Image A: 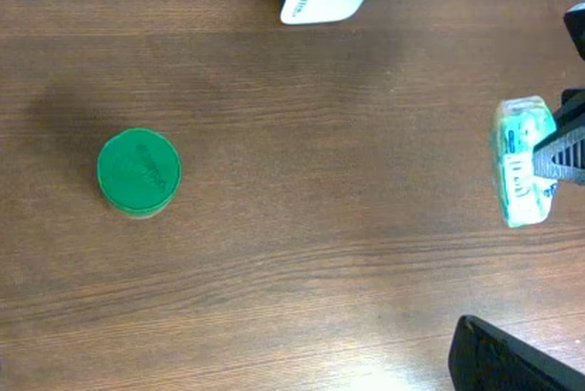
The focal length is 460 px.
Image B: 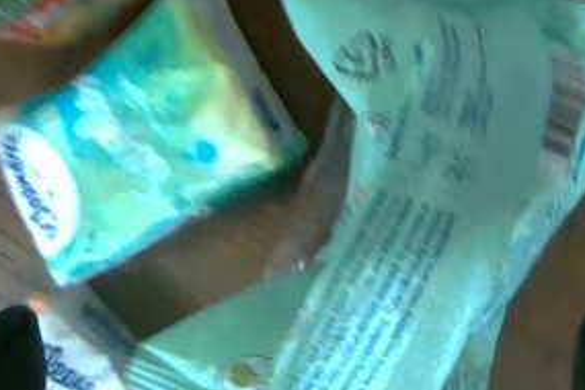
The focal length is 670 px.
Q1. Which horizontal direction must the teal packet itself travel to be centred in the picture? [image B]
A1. Right

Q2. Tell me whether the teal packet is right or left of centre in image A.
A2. Right

